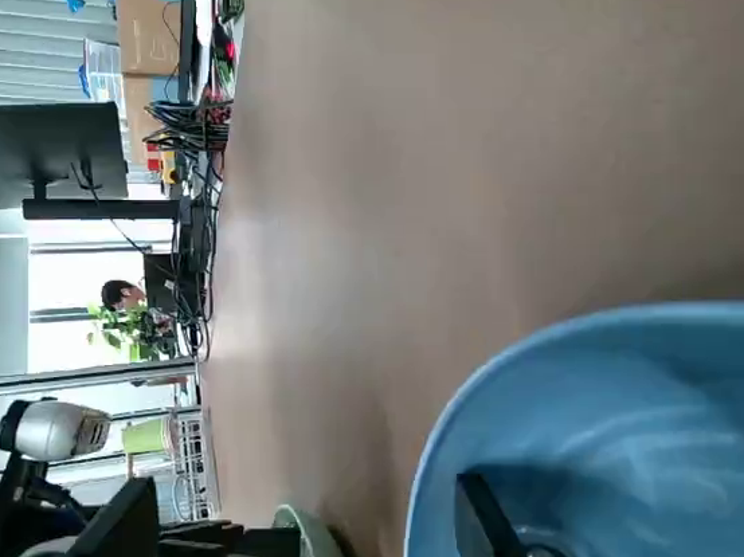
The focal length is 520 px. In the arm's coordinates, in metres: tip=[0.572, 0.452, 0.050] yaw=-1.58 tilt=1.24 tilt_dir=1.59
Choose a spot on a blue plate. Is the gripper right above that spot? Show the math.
Blue plate: pixel (634, 410)
Spot straight below the gripper: (473, 458)
Offset right in the picture ≈ 0.064 m
Offset up in the picture ≈ 0.039 m
Picture right, in the arm's axes = (cos(yaw), sin(yaw)) = (cos(-1.58), sin(-1.58)) = (-0.009, -1.000)
Picture up, in the arm's axes = (-sin(yaw), cos(yaw)) = (1.000, -0.009)
Move = offset right * picture right + offset up * picture up = 0.064 * (-0.009, -1.000) + 0.039 * (1.000, -0.009) = (0.038, -0.064) m
New position = tip + move = (0.572, 0.452) + (0.038, -0.064) = (0.610, 0.388) m
Length of the move = sqrt(0.038^2 + (-0.064)^2) = 0.074 m
Lined up (within 0.02 m)? 0.074 >= 0.02, so no
